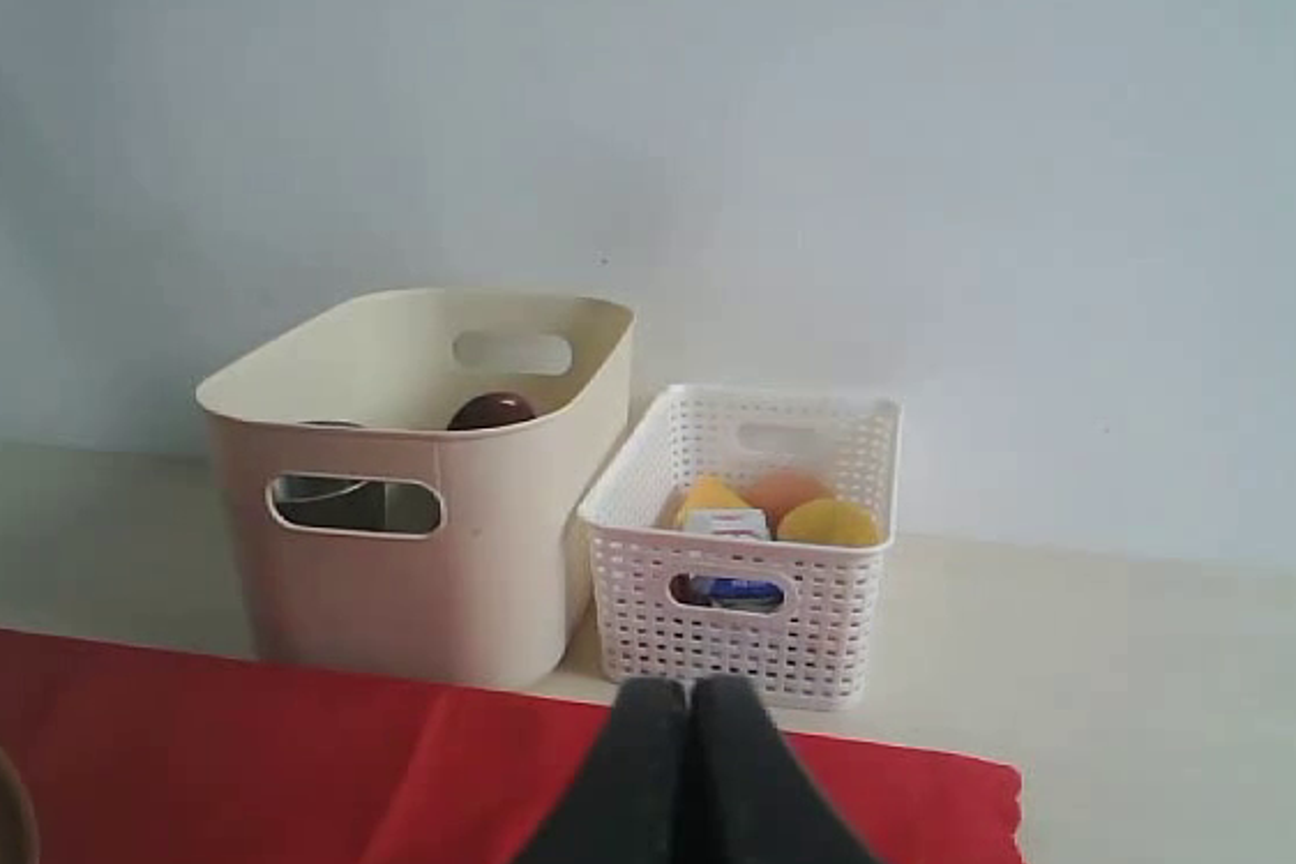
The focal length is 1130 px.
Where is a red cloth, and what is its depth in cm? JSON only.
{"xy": [266, 832], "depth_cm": 44.4}
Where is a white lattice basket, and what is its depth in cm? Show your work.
Location: (805, 650)
Endpoints: (589, 532), (883, 557)
Span in the image = √((883 − 589)² + (557 − 532)²) = 295 px
Actual span ≈ 13.3 cm
Distance from the camera = focal length × actual span ÷ span in the image = 1130 × 13.3 ÷ 295 = 50.9 cm
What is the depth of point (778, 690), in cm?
53.9
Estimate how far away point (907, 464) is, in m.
0.697
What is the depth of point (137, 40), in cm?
69.4
